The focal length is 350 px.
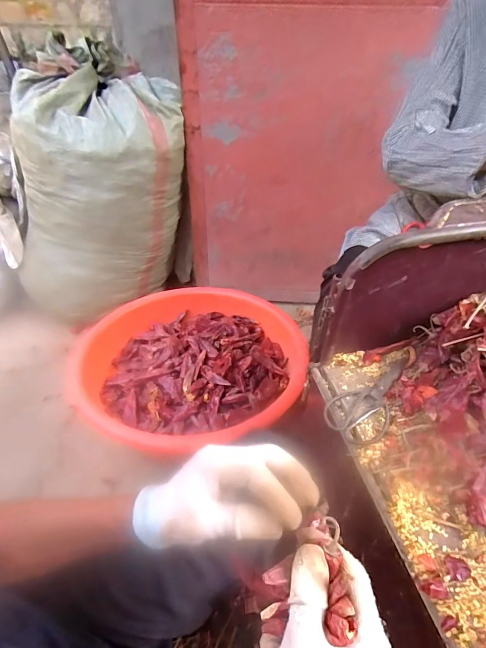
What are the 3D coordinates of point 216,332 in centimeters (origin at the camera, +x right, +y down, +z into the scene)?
(-7.3, 3.5, 97.1)

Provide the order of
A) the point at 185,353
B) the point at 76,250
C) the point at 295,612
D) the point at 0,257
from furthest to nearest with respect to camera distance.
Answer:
the point at 0,257
the point at 76,250
the point at 185,353
the point at 295,612

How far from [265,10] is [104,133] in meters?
0.478

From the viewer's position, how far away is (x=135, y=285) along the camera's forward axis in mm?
1300

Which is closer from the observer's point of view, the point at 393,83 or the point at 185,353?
the point at 185,353

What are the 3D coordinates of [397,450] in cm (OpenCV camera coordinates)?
(21.9, 18.4, 48.6)

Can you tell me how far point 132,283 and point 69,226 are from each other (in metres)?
0.257

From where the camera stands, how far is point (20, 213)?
128.5 cm

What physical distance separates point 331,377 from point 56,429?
0.794 m

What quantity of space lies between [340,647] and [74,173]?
115.9cm

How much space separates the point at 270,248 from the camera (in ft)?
4.396

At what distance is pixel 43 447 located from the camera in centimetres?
90.6

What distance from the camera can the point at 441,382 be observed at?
1.898 feet

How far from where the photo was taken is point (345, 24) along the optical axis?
998 millimetres

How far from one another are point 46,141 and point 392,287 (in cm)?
96.3

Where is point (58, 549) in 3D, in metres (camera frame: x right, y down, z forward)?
(-0.173, 0.212, 0.296)

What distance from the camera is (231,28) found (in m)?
0.986

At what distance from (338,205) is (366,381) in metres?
0.794

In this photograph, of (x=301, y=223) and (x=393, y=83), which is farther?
(x=301, y=223)

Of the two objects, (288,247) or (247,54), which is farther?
(288,247)

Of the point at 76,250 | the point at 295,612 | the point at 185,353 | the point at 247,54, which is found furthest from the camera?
the point at 76,250

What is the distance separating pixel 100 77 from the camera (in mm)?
1219

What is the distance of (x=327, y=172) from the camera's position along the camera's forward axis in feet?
3.861
